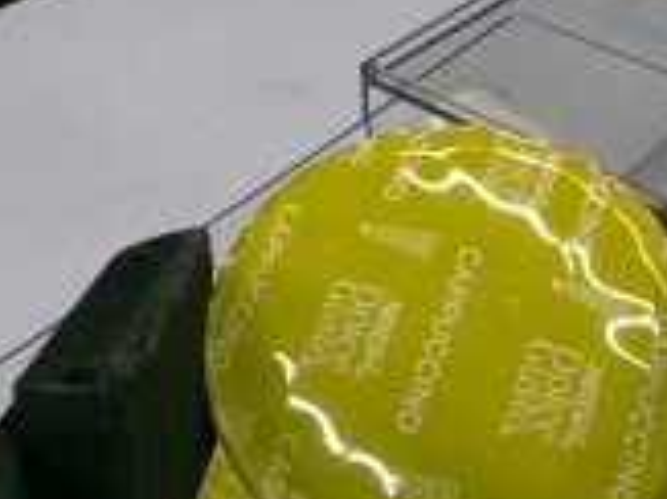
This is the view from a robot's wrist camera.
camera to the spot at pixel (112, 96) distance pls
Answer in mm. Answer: around 406 millimetres
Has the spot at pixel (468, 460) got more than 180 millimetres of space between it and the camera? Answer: no
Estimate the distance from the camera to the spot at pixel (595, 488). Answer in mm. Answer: around 80 millimetres
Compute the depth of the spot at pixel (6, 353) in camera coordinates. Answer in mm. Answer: around 295 millimetres
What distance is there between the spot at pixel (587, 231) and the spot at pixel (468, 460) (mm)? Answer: around 27 millimetres
